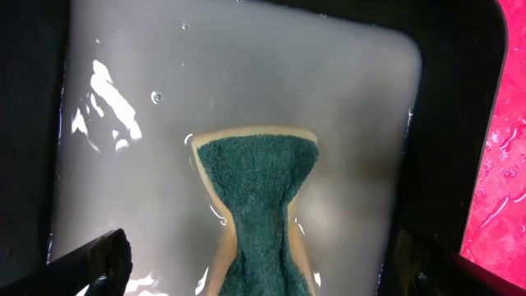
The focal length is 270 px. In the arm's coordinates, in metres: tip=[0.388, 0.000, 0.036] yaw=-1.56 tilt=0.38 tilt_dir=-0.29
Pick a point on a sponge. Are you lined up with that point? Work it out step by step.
Sponge: at (256, 205)
Spot straight below the gripper: (257, 231)
Offset right in the picture ≈ 0.000 m
Offset up in the picture ≈ 0.011 m
Picture right, in the arm's axes = (cos(yaw), sin(yaw)) = (cos(-1.56), sin(-1.56)) = (0.011, -1.000)
Picture up, in the arm's axes = (-sin(yaw), cos(yaw)) = (1.000, 0.011)
Move = offset right · picture right + offset up · picture up = 0.000 · (0.011, -1.000) + 0.011 · (1.000, 0.011) = (0.011, 0.000) m
Target = tip + move = (0.388, 0.000) + (0.011, 0.000) = (0.399, 0.000) m
Distance to move = √(0.011² + 0.000²) = 0.011 m
Lined up (within 0.02 m)? 0.011 < 0.02, so yes
